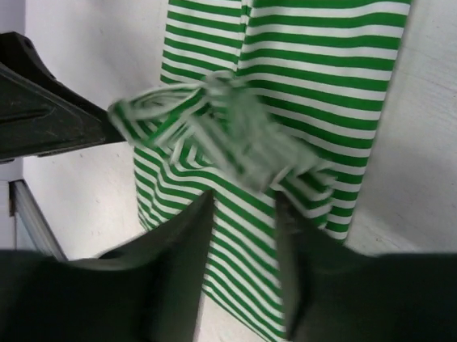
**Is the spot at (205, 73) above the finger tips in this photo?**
Yes

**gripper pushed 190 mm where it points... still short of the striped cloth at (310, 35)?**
No

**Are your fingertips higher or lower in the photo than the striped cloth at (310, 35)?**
Lower

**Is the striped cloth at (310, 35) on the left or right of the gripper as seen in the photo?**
Right

